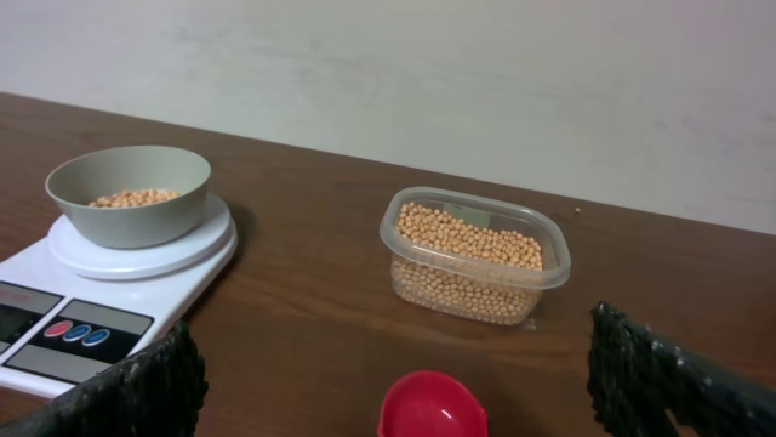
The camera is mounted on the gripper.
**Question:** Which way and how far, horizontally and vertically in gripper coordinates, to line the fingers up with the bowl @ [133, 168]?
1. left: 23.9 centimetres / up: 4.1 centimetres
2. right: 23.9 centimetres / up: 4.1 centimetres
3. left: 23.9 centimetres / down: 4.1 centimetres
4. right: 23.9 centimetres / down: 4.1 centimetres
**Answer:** 3.

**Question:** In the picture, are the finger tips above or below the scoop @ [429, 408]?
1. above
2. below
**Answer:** 1.

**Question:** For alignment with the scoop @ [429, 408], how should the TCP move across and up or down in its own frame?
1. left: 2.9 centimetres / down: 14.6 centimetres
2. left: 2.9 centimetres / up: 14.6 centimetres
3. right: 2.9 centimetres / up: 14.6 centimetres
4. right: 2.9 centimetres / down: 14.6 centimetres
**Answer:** 4.

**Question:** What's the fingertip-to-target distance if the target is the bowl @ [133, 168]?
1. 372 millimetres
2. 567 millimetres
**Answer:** 1.

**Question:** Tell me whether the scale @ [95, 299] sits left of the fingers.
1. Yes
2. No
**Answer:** 1.

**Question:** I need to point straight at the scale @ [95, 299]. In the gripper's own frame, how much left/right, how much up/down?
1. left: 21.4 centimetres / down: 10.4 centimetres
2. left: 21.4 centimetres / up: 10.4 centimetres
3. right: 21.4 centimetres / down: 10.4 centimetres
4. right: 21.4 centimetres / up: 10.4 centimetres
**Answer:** 1.

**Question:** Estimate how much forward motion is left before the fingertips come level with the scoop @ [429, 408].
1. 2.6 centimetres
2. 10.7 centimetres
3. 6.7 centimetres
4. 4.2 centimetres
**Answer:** 2.

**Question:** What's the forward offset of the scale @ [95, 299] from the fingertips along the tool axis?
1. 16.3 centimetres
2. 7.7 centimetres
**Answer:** 1.

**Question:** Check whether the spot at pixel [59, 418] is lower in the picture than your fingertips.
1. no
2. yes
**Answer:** 2.

